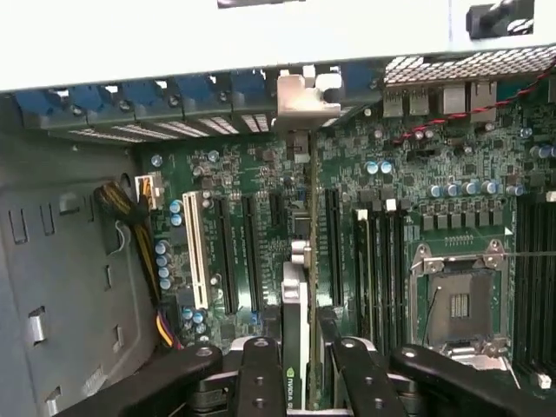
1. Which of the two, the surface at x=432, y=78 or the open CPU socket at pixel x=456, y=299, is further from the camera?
The open CPU socket at pixel x=456, y=299, I'd say.
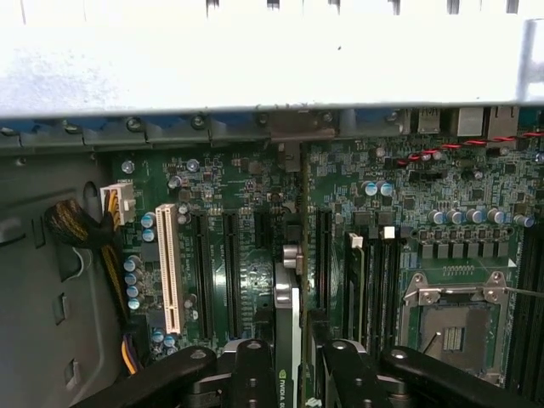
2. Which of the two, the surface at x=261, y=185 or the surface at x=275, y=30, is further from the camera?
The surface at x=261, y=185, I'd say.
